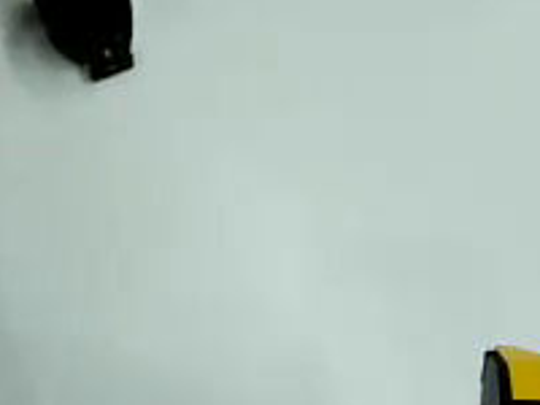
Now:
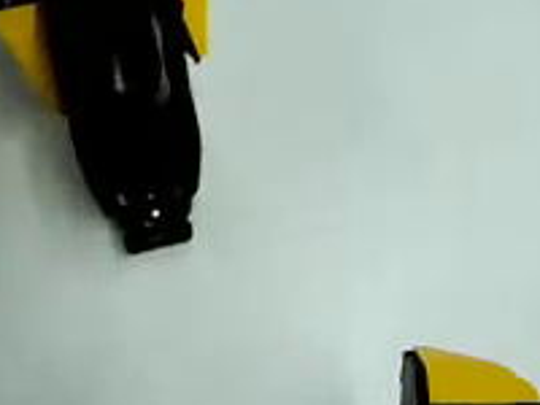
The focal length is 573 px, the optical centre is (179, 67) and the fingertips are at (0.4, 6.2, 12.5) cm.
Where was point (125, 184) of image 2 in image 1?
[90, 44]
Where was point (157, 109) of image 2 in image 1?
out of view
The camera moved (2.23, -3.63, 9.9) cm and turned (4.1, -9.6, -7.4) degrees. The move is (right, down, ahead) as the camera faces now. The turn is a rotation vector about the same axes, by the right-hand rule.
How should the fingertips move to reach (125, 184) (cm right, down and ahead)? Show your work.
Same point in image 1: (90, 44)
Lens distortion: small
Corrected for the turn = (90, 44) rotated by (-4.1, 9.6, 7.4) degrees = (188, 80)
Shift in y = 80 − 184 = -104 px
Pixels from centre = 80 − 67 = 13 px
Depth = (focal length × move down − pixels from centre × move ahead) / shift = (573 × (-3.63) − 13 × 9.9) / (-104) = (-2079.99 − 128.7) / (-104) = -2208.69 / (-104) = 21.2 cm
Right of the camera = (x − centre x) × depth / focal length = (125 − 179) × 21.2 / 573 = -2.0 cm
Down from the camera = (y − centre y) × depth / focal length = (184 − 67) × 21.2 / 573 = 4.3 cm
Offset = (right, down, depth) − fingertips = (-2.0, 4.3, 21.2) − (0.4, 6.2, 12.5) = (-2.4, -1.9, 8.7) cm
Between the fingers? no
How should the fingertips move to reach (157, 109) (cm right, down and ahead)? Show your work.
Same point in image 1: out of view, so can't triangulate
Depth by eye ≈ 20.0 cm
Right of the camera = (x − centre x) × depth / focal length = (157 − 179) × 20.0 / 573 = -0.8 cm
Down from the camera = (y − centre y) × depth / focal length = (109 − 67) × 20.0 / 573 = 1.5 cm
Offset = (right, down, depth) − fingertips = (-0.8, 1.5, 20.0) − (0.4, 6.2, 12.5) = (-1.2, -4.7, 7.5) cm
Between the fingers? no
